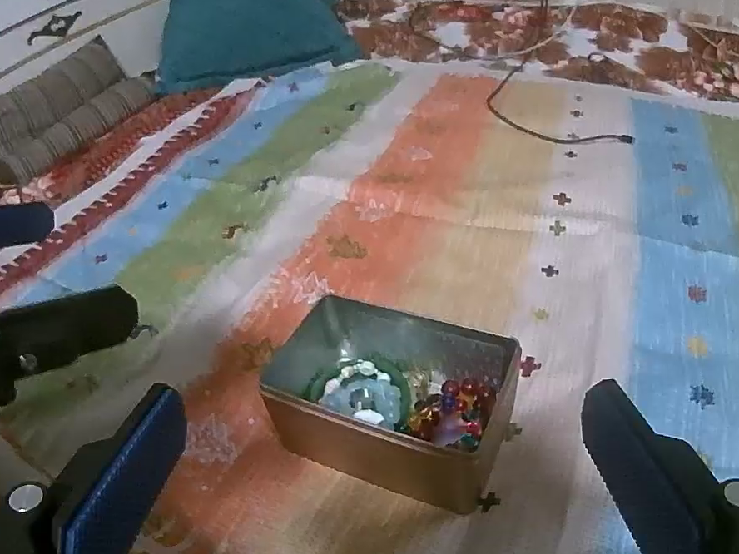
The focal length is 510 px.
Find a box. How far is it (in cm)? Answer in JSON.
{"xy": [442, 477], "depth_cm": 25.9}
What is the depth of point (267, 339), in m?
0.396
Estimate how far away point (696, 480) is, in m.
0.072
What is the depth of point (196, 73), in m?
0.899
